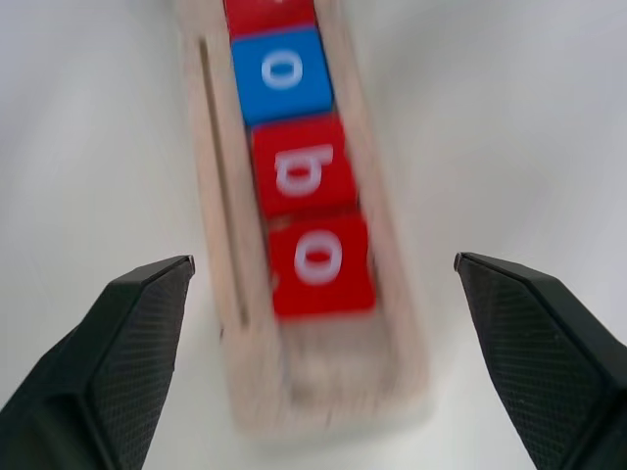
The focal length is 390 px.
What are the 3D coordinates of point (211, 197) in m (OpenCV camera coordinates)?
(-0.031, -0.012, 0.124)

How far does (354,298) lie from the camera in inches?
4.40

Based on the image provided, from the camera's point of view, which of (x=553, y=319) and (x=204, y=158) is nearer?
(x=553, y=319)

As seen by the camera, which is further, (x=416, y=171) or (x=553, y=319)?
(x=416, y=171)

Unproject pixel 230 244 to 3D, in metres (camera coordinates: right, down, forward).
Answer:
(-0.024, 0.003, 0.120)

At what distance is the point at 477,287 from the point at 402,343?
0.034m

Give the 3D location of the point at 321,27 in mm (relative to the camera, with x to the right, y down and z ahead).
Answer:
(5, -72, 133)

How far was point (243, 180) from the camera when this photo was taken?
0.124 meters

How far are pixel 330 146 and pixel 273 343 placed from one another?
0.063m

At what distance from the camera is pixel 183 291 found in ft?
0.315

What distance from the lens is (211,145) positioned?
0.128 metres

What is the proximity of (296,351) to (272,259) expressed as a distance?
0.029 meters

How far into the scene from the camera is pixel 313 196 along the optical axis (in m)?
0.118

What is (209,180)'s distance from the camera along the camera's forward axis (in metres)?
0.125

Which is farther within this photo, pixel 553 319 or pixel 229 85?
pixel 229 85

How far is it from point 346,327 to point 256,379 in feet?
0.101

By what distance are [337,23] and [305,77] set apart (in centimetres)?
2.6

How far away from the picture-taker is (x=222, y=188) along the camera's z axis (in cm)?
12.5

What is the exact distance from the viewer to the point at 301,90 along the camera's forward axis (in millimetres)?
127

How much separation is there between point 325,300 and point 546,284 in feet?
0.188

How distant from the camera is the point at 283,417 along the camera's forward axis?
112mm
